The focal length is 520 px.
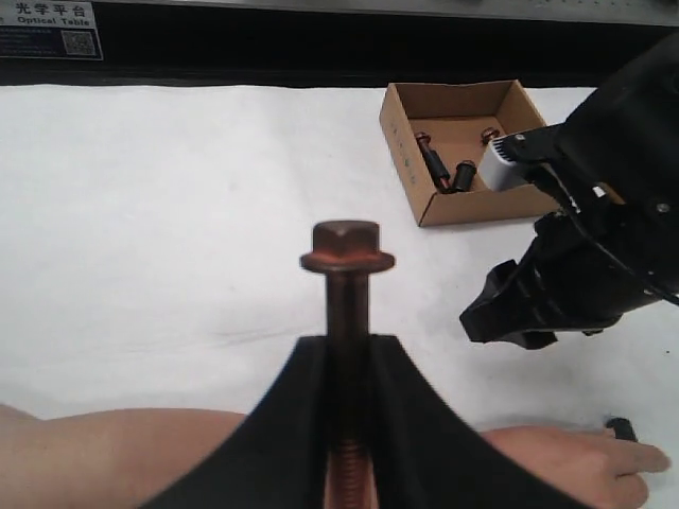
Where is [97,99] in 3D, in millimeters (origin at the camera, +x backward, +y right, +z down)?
(-521, -240, -131)

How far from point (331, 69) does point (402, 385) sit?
58.8 centimetres

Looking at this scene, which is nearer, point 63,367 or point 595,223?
point 595,223

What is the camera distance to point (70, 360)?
0.368 meters

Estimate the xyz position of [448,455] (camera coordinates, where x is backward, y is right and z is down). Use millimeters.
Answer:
(-71, 15, 30)

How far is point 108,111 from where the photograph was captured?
513 millimetres

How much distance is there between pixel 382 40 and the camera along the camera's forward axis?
24.47 inches

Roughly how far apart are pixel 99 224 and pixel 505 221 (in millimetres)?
367

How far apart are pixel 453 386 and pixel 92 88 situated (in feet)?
1.450

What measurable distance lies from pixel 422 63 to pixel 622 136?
47.4 cm

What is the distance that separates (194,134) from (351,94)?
0.180 meters

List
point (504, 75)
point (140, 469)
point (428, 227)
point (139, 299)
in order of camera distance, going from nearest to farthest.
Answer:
point (140, 469) < point (139, 299) < point (428, 227) < point (504, 75)

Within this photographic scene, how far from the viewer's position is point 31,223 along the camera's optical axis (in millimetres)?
427

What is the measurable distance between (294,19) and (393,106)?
15.9 cm

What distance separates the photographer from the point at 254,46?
0.598 meters

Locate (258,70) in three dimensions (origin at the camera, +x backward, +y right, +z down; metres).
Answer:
(-0.613, -0.096, -0.189)

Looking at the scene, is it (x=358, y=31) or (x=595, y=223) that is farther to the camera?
(x=358, y=31)

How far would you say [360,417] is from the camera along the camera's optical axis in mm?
110

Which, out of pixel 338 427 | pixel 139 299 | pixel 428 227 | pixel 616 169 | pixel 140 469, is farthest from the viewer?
pixel 428 227

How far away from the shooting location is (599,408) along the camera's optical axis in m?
0.408

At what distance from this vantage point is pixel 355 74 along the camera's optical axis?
637 mm

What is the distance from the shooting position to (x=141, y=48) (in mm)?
583

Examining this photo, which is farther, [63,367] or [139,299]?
[139,299]
